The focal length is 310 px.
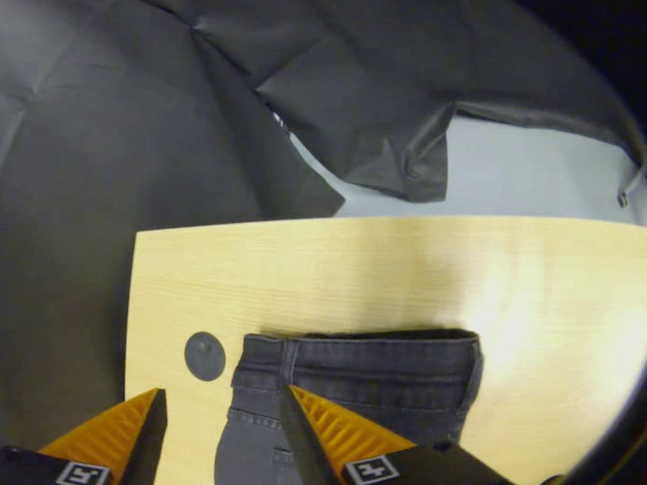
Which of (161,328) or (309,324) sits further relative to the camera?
(161,328)

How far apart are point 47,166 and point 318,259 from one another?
296 millimetres

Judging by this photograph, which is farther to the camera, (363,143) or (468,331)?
(363,143)

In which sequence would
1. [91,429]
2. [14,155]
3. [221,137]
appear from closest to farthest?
[91,429], [14,155], [221,137]

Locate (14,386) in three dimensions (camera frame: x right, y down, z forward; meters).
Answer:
(-0.283, 0.159, 0.141)

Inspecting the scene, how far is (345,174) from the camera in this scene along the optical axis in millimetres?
995

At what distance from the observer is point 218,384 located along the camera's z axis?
0.775ft

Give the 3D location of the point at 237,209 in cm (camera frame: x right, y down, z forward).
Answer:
(-14.2, -6.4, 49.2)

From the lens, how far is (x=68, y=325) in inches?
8.55

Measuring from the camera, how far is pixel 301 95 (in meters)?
0.66

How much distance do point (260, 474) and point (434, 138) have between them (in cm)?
116.3

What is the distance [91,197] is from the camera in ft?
0.85

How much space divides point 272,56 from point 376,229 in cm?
54.9

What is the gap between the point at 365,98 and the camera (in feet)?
2.54

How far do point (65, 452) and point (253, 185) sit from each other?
537 millimetres

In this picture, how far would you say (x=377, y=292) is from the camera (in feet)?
0.72

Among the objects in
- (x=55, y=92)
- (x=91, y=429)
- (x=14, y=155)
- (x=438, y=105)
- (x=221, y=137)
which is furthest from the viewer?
(x=438, y=105)

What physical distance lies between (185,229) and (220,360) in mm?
157

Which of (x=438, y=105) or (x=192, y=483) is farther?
(x=438, y=105)

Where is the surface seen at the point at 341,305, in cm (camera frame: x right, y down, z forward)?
(1.5, 5.2, 22.4)

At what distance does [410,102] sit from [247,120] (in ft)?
1.98

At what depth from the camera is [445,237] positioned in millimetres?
212

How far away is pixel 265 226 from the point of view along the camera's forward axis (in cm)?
26.5
